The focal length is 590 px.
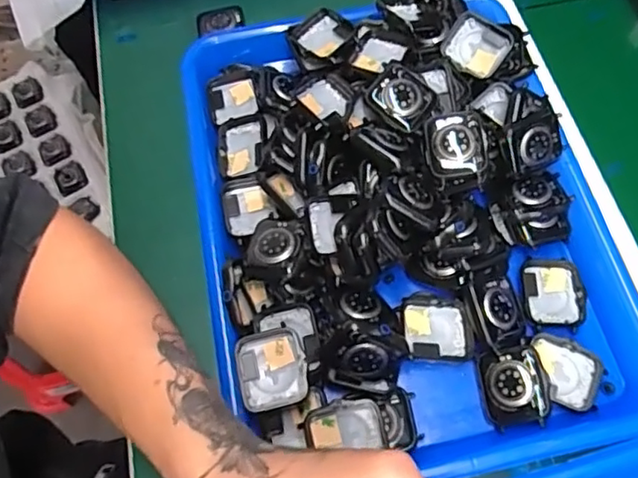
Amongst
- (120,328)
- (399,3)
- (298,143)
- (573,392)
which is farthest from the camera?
(399,3)

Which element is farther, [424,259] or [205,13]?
[205,13]

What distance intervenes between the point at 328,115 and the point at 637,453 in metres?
0.265

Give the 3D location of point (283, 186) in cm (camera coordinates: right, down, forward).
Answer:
(-2.3, -3.5, 39.4)

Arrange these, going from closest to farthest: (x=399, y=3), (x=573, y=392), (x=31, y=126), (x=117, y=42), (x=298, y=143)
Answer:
(x=573, y=392) → (x=298, y=143) → (x=399, y=3) → (x=117, y=42) → (x=31, y=126)

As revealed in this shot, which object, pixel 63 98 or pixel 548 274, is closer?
pixel 548 274

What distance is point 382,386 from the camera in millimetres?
344

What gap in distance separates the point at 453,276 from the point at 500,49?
159 millimetres

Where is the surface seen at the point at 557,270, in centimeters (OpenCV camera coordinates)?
(15.5, 2.1, 38.0)

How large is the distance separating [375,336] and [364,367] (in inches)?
0.87

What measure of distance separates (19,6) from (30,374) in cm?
66.4

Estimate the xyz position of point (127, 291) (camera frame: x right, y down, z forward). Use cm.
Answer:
(-10.3, 2.8, 32.7)

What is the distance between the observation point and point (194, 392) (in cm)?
28.1

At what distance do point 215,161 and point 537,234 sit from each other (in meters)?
0.220

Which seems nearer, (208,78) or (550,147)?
(550,147)

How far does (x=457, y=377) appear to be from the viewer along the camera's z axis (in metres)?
0.362

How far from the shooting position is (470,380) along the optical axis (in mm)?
359

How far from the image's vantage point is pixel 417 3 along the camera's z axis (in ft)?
1.402

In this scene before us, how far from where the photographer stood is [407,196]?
0.346 metres

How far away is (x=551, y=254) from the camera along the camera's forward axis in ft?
1.234

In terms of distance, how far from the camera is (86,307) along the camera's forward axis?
0.314 metres

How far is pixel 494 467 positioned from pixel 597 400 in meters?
0.078

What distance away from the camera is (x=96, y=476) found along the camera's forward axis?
18.11 inches
